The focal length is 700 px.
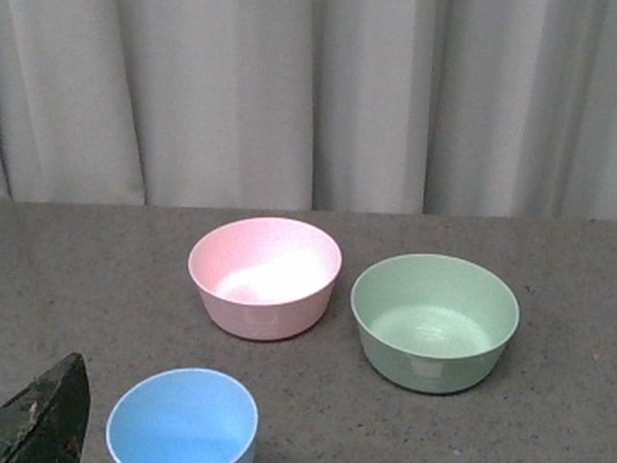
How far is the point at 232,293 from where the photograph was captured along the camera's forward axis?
0.58 metres

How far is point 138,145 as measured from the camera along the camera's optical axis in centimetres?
69.3

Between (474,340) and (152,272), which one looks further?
(152,272)

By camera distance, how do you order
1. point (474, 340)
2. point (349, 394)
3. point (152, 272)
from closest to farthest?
point (349, 394) < point (474, 340) < point (152, 272)

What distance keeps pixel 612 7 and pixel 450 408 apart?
15.97 inches

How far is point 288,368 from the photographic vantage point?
505 mm

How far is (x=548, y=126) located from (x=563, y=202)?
10.6 centimetres

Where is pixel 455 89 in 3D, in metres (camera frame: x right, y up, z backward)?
(0.142, 0.137, -0.666)

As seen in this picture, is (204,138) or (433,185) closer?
(204,138)

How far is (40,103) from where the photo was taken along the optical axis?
639 millimetres

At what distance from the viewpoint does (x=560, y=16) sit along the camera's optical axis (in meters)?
0.61

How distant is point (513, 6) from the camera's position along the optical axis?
61.2 cm

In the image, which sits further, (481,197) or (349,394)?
(481,197)

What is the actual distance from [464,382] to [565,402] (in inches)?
2.82

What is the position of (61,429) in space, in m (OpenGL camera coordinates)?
(-0.031, -0.025, -0.088)

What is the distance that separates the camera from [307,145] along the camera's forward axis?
26.72 inches

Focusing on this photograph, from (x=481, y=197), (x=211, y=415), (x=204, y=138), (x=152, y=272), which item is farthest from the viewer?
(x=481, y=197)

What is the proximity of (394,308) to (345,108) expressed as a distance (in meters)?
0.22

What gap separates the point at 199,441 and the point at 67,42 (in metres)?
0.38

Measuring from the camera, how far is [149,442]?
390 millimetres

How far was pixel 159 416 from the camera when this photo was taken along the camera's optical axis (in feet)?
1.29

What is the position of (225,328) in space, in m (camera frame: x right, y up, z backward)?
(-0.064, -0.074, -0.535)

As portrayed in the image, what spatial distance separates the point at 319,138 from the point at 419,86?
4.51 inches
